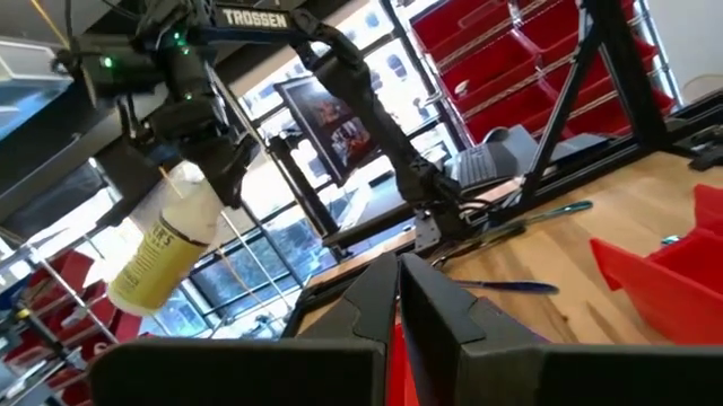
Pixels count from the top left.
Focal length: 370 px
Prompt: Camera distance of the point at (576, 112)? Answer in a sentence.
Response: The point at (576, 112) sits 230 centimetres from the camera.

Prompt: delta depth the point at (582, 122) vs the bottle @ (170, 243)? Answer in a sentence.
Response: Along the depth axis, the point at (582, 122) lies beyond the bottle @ (170, 243) by 189 centimetres.

Prompt: Quick one: depth of the point at (86, 265)? Answer in a sentence.
Response: Relative to the camera, the point at (86, 265) sits at a depth of 331 centimetres.

Prompt: Out of the point at (255, 265) and the point at (186, 27), which is closer in? Answer in a sentence.
Response: Of the point at (255, 265) and the point at (186, 27), the shallower in depth is the point at (186, 27).

